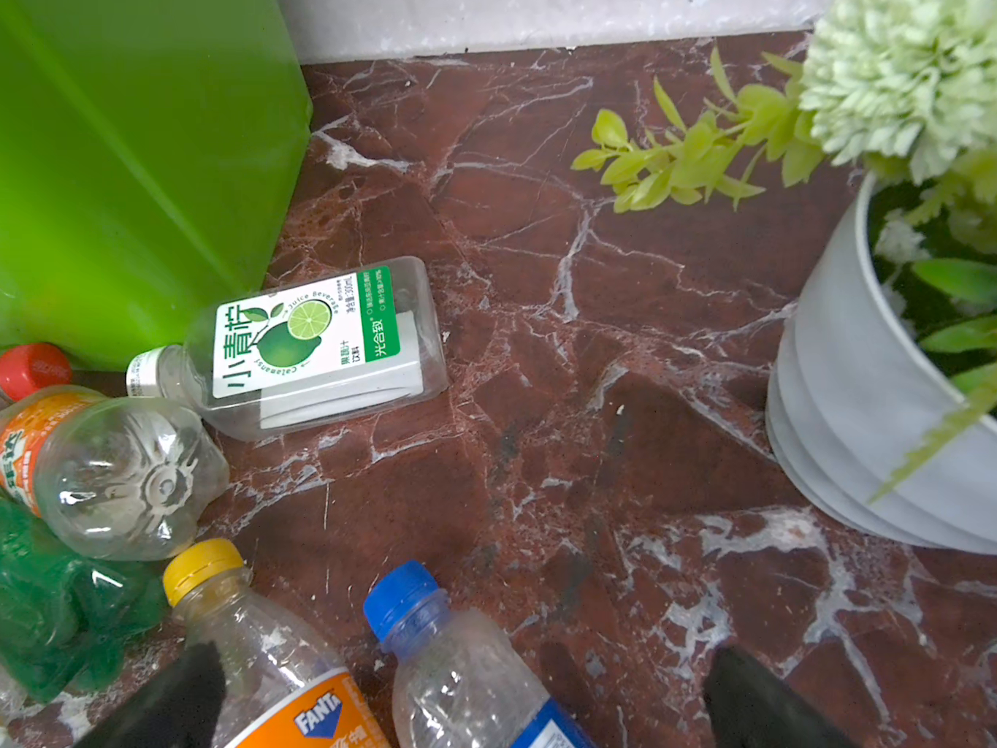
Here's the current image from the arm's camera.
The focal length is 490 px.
Q: If the camera were pointing due south, would the blue-labelled bottle at (x=497, y=727) be west or east of the orange-labelled bottle at (x=298, y=741)?
A: west
Q: If the blue-labelled bottle at (x=497, y=727) were slid straight toward the orange-labelled bottle at (x=298, y=741), would it move right or left across the image?
A: left
Q: Which half of the picture (right or left) would you mask so that the part of the white flower pot at (x=875, y=414) disappears?
A: right
Q: Which way, left or right, should you tell someone standing behind the camera and facing the same way to turn so the white flower pot at (x=875, y=414) is straight ahead?
A: right
